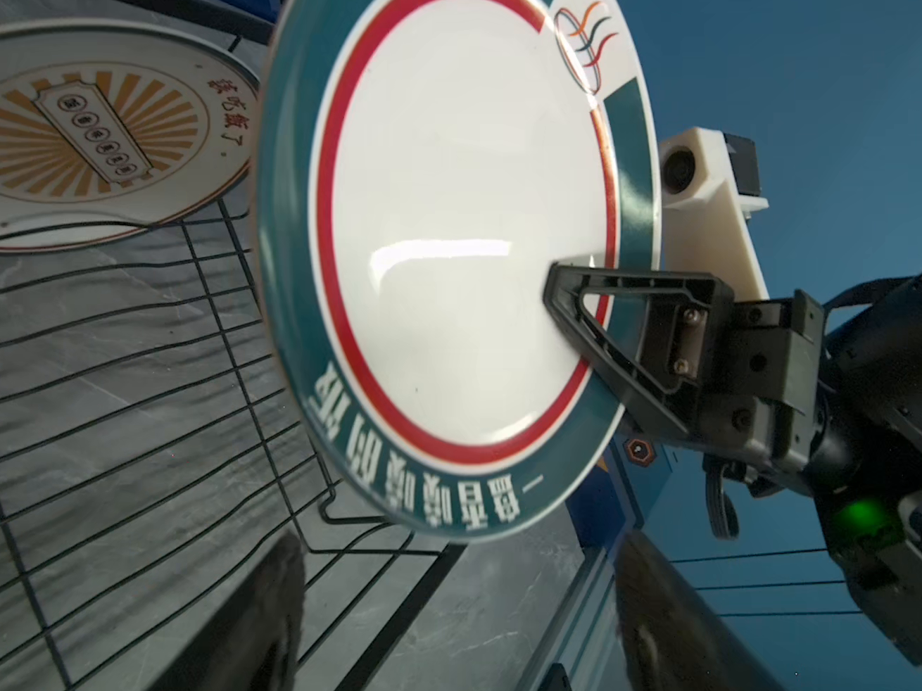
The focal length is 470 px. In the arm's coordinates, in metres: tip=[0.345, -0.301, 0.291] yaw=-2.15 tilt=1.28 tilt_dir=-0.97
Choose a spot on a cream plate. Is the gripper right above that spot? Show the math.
Cream plate: pixel (459, 153)
Spot straight below the gripper: (16, 623)
Offset right in the image ≈ -0.005 m, ignoring height (the point only appears right of the landing spot because of the viewpoint)
Offset up in the image ≈ 0.108 m
Image right, in the arm's axes = (cos(yaw), sin(yaw)) = (cos(-2.15), sin(-2.15)) = (-0.547, -0.837)
Image up, in the arm's axes = (-sin(yaw), cos(yaw)) = (0.837, -0.547)
Move = offset right * image right + offset up * image up = -0.005 * (-0.547, -0.837) + 0.108 * (0.837, -0.547) = (0.093, -0.055) m
Goal = tip + move = (0.345, -0.301) + (0.093, -0.055) = (0.438, -0.356) m
Distance to move = sqrt(0.093^2 + (-0.055)^2) = 0.108 m
Lined up (within 0.02 m)? 0.108 >= 0.02, so no
